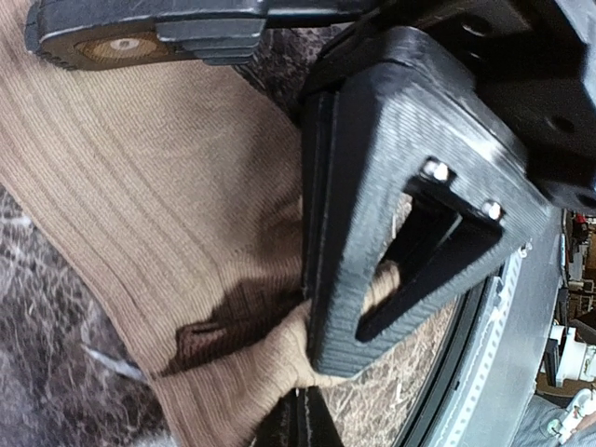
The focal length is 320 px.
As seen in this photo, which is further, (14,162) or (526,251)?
(526,251)

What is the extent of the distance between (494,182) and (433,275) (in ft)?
0.111

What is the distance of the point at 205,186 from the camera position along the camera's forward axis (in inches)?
3.67

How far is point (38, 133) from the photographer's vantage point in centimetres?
6.4

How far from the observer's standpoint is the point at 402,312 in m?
0.086

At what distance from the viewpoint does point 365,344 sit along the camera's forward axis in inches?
3.46

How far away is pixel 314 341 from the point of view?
0.088 metres

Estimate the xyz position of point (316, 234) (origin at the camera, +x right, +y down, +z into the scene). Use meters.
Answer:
(0.007, 0.003, 0.086)

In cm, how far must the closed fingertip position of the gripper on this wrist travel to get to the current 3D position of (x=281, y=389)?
1.6

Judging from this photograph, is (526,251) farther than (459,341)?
Yes

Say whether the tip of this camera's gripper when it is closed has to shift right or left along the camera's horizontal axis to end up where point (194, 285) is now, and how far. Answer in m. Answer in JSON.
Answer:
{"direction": "left", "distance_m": 0.031}

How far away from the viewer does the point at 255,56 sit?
10.4 cm

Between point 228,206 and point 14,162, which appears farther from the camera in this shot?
point 228,206

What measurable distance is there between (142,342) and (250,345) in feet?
0.112

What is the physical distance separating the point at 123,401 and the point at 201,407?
0.027m

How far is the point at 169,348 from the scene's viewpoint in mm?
87

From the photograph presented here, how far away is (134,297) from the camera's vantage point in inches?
3.21

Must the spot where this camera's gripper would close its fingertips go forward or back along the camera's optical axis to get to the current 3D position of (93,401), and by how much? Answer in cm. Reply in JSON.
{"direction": "back", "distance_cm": 1.9}

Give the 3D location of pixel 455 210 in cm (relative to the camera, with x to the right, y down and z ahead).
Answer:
(4.9, -0.4, 8.7)

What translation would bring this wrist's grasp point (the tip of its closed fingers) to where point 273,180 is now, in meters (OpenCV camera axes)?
(-0.008, -0.069, 0.012)

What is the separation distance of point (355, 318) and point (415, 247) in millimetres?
34

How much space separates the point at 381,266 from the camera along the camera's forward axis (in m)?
0.096

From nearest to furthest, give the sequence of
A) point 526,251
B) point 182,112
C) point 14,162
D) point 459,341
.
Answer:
point 14,162
point 182,112
point 459,341
point 526,251

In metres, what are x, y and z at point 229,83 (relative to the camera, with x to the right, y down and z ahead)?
(-0.019, -0.045, 0.094)

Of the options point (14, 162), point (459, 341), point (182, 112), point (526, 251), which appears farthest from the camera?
point (526, 251)

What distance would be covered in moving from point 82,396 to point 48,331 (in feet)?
0.073

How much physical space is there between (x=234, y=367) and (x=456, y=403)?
0.714 ft
